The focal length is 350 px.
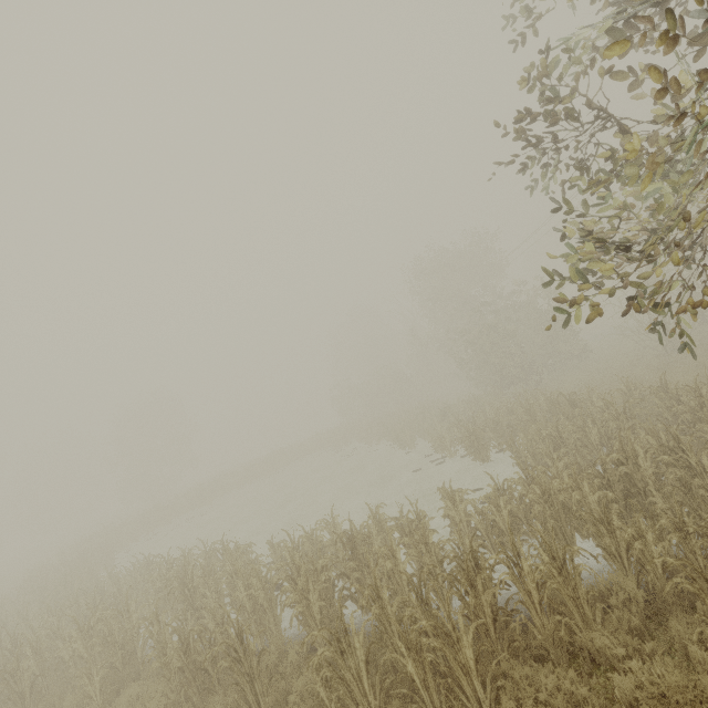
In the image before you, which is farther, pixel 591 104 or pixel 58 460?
pixel 58 460

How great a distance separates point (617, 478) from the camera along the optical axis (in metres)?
7.06

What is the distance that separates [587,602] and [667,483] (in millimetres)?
3824

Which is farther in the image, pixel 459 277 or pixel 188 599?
pixel 459 277

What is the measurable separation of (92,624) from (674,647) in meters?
13.2

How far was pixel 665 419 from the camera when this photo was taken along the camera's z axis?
34.1 feet

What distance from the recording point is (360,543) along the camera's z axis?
29.8 feet

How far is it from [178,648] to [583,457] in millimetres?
10624

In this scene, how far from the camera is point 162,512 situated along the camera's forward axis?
3052cm

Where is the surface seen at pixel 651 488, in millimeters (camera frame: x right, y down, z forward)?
(5411, 2449, 6449)

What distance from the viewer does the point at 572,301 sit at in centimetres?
383

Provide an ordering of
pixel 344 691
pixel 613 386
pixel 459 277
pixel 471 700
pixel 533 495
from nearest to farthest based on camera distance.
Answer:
pixel 471 700, pixel 344 691, pixel 533 495, pixel 613 386, pixel 459 277

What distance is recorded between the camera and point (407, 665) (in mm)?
4562

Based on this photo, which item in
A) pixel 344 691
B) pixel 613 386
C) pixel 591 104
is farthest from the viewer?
pixel 613 386

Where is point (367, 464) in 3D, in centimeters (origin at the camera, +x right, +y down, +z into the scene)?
(97, 773, 2486)

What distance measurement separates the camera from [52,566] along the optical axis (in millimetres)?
22578

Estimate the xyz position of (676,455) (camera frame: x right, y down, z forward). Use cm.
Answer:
(638, 200, 701)

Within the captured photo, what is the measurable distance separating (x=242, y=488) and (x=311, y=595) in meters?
30.0

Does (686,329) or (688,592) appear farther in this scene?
(686,329)
